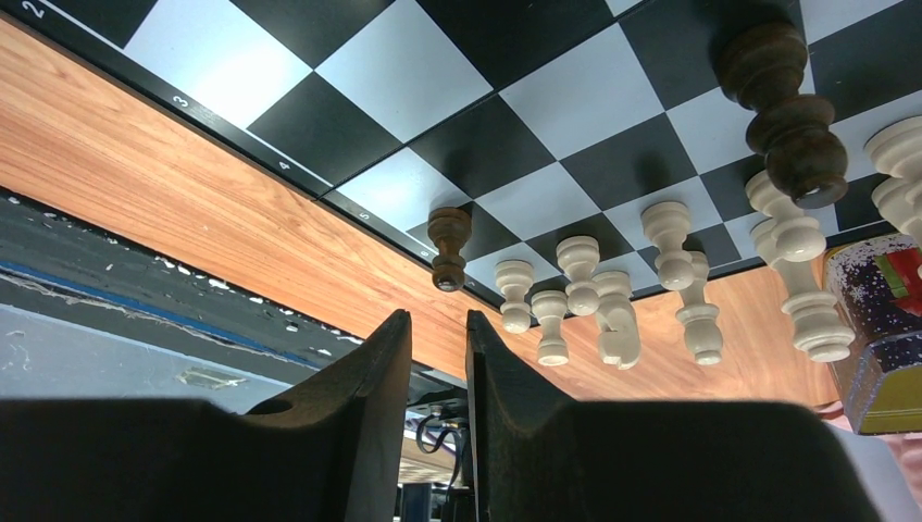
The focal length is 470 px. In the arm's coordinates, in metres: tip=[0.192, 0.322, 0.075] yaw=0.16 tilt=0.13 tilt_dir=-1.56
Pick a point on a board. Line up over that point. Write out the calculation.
Board: at (536, 113)
Going straight down, the gripper lands at: (442, 225)
Gap right in the image ≈ 0.027 m
Gap up in the image ≈ 0.052 m
Image right, in the arm's axes = (cos(yaw), sin(yaw)) = (cos(0.16), sin(0.16)) = (0.987, 0.159)
Image up, in the arm's axes = (-sin(yaw), cos(yaw)) = (-0.159, 0.987)
Move = gap right × image right + gap up × image up = 0.027 × (0.987, 0.159) + 0.052 × (-0.159, 0.987) = (0.018, 0.056) m
Target = tip + move = (0.192, 0.322) + (0.018, 0.056) = (0.210, 0.378) m
Distance to move = √(0.018² + 0.056²) = 0.059 m
Lined up to begin with (within 0.02 m)? 0.059 ≥ 0.02, so no
